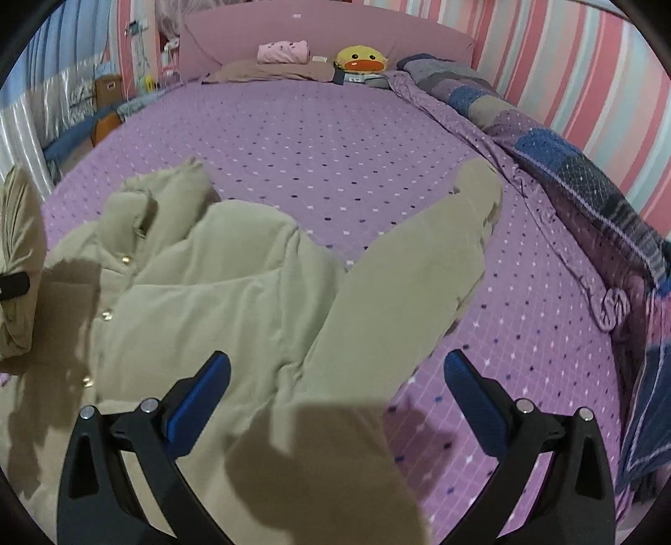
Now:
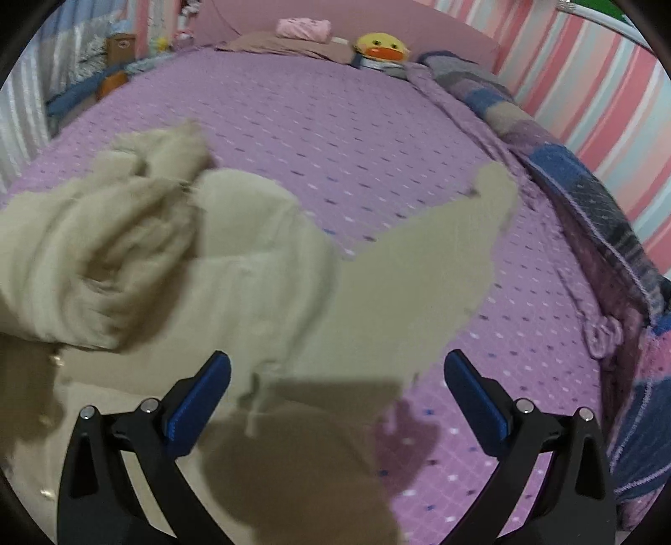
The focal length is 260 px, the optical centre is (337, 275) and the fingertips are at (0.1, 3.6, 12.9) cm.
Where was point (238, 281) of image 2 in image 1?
[252, 297]
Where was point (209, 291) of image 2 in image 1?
[227, 308]
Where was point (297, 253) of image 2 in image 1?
[302, 268]
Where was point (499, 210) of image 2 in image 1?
[487, 203]
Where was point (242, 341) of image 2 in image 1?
[260, 347]
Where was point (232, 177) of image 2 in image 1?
[237, 208]
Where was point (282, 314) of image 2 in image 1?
[293, 321]
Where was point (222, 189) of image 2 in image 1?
[230, 220]
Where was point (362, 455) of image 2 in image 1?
[376, 441]
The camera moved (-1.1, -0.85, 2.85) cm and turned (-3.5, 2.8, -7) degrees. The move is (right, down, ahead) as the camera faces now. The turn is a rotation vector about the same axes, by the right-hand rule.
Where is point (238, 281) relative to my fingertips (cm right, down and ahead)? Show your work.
Same point in image 1: (252, 297)
Lens distortion: small
With the camera's turn undone = (252, 297) rotated by (3.5, -2.8, 7) degrees = (237, 270)
Parallax in y = 270 - 281 = -11 px
Pixels from centre = 270 - 275 = -5 px
Depth = (focal length × move down - pixels from centre × move ahead) / parallax = (260 × (-0.85) - (-5) × 2.85) / (-11) = (-221 - (-14.25)) / (-11) = -206.75 / (-11) = 18.8 cm
Right of the camera ≈ -7.5 cm
Down from the camera ≈ 0.5 cm
Offset = (right, down, depth) - fingertips = (-7.5, 0.5, 18.8) - (0.1, 3.6, 12.9) = (-7.6, -3.1, 5.9) cm
Is that point where the fingertips would close? no
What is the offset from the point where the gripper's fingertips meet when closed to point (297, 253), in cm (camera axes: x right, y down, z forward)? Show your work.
Same point in image 1: (302, 268)
Lens distortion: small
With the camera's turn undone = (302, 268) rotated by (3.5, -2.8, 7) degrees = (291, 247)
Parallax in x = 291 - 297 = -6 px, too small to triangulate
Estimated depth ≈ 21.4 cm
Right of the camera = (x - centre x) × depth / focal length = (297 - 337) × 21.4 / 260 = -3.3 cm
Down from the camera = (y - centre y) × depth / focal length = (253 - 275) × 21.4 / 260 = -1.8 cm
Offset = (right, down, depth) - fingertips = (-3.3, -1.8, 21.4) - (0.1, 3.6, 12.9) = (-3.4, -5.4, 8.5) cm
Is that point where the fingertips would close? no
